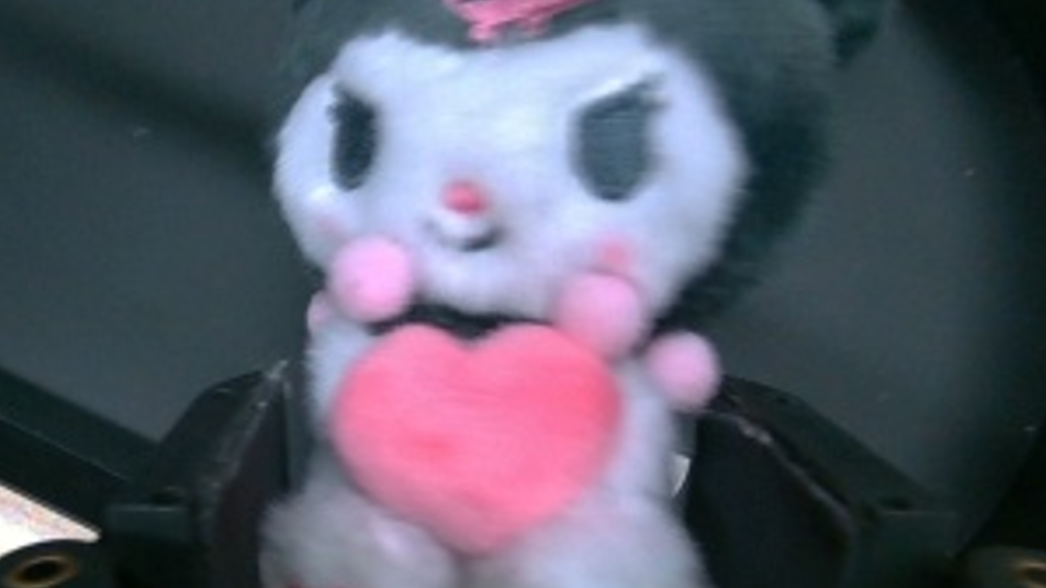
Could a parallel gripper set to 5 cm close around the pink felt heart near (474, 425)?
yep
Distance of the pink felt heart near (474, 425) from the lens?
approximately 8.0 cm
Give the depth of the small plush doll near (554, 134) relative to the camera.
approximately 8.5 cm
